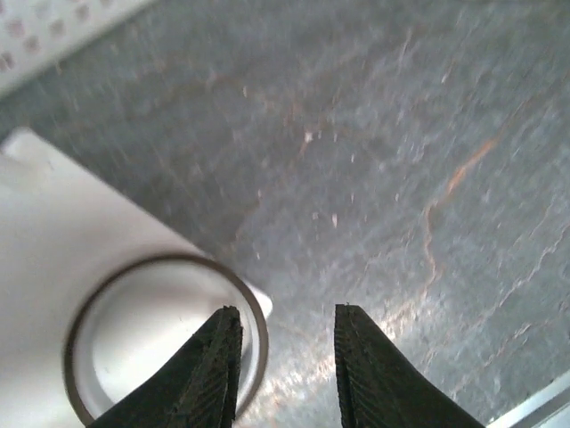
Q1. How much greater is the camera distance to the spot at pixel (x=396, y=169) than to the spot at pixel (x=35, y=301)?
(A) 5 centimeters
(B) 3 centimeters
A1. (A)

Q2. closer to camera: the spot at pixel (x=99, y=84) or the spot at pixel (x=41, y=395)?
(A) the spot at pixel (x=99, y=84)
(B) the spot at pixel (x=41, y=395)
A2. (B)

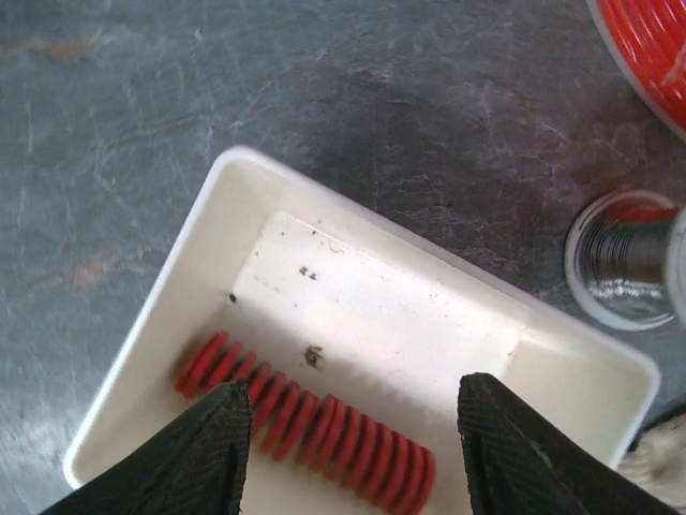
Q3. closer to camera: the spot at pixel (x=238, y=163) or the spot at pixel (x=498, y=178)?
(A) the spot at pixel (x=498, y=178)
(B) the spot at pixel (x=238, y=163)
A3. (B)

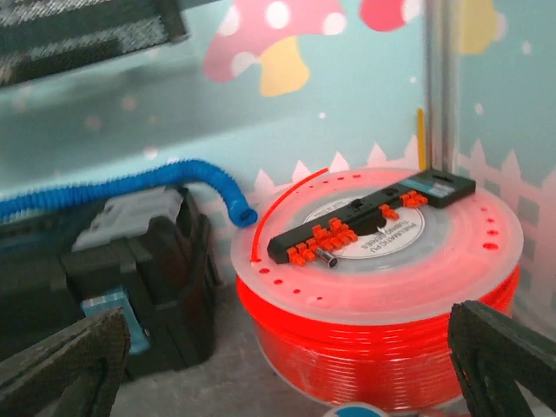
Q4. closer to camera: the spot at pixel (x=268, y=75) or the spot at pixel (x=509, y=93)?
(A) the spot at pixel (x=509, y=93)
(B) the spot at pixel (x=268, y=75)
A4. (A)

